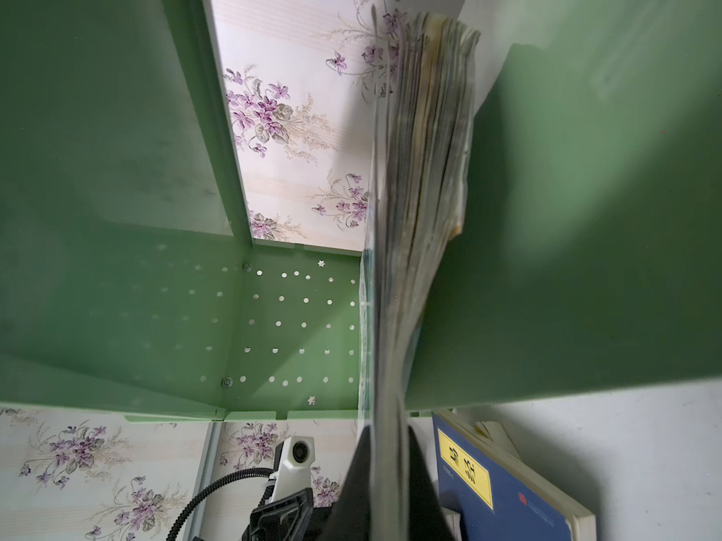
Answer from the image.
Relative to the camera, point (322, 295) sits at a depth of 41 centimetres.
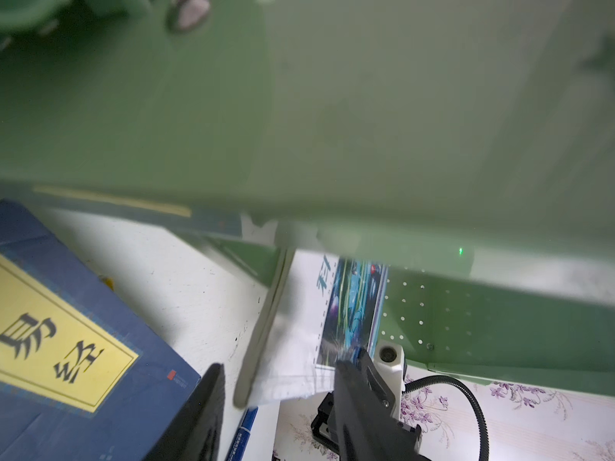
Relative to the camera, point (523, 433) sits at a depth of 59 centimetres.
